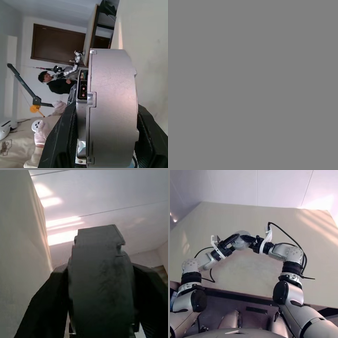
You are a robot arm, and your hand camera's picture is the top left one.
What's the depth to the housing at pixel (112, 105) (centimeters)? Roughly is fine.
7 cm.
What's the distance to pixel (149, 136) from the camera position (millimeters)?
65 mm.
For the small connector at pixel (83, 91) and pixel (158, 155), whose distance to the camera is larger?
The small connector at pixel (83, 91).
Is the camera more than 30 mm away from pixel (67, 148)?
Yes.
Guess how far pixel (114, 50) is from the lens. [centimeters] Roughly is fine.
9 cm.
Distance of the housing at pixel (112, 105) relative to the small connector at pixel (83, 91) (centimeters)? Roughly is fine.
2 cm.
